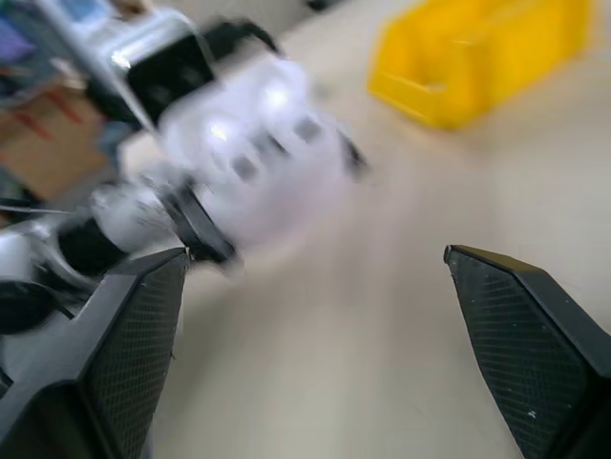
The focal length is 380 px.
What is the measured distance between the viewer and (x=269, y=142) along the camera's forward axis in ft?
0.437

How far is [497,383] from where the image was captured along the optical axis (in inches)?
3.03

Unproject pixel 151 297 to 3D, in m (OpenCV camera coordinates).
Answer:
(-0.030, 0.014, 0.075)

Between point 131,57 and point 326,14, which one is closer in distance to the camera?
point 131,57

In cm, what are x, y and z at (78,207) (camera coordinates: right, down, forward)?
(-18.2, -1.6, 30.7)

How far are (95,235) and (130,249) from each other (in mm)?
27

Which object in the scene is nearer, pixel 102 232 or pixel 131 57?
pixel 131 57

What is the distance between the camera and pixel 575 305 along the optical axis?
0.066 meters

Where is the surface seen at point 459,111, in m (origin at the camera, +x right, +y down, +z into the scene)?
(0.140, -0.102, 0.328)

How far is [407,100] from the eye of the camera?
35.9 centimetres

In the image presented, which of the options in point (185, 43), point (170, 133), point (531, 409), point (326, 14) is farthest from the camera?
point (326, 14)

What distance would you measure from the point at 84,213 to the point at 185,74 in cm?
16.8

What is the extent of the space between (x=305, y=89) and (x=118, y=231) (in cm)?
21.6

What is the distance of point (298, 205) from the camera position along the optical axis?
14.5 centimetres

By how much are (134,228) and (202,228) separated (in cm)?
16.0

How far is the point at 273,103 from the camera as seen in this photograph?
13.4 centimetres

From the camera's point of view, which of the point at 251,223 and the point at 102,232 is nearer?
the point at 251,223

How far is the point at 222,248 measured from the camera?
6.23 inches

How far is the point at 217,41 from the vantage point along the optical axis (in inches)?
8.06

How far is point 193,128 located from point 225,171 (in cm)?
2.1

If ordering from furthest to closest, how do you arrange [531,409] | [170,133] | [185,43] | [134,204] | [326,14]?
[326,14] > [134,204] > [185,43] > [170,133] > [531,409]

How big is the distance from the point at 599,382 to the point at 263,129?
11.3cm

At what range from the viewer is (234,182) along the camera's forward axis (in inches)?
5.29
